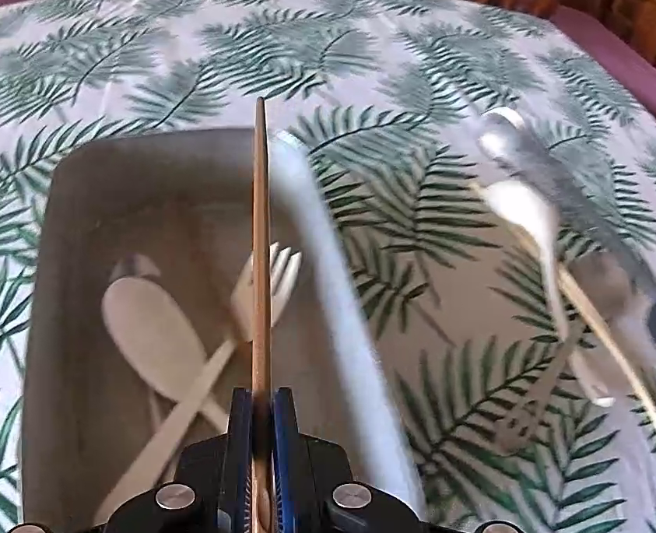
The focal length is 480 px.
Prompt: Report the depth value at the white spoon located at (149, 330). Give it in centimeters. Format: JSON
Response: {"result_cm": 19.0}

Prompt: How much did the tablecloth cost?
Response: The photo can't show what the tablecloth cost.

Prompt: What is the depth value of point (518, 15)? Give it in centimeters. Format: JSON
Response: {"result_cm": 65.7}

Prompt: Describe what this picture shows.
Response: A black gripper holds a thin wooden stick over a grey tray with utensils in it, with more utensils lying beside it on a leaf-patterned tablecloth.

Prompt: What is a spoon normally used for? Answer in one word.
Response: Eating

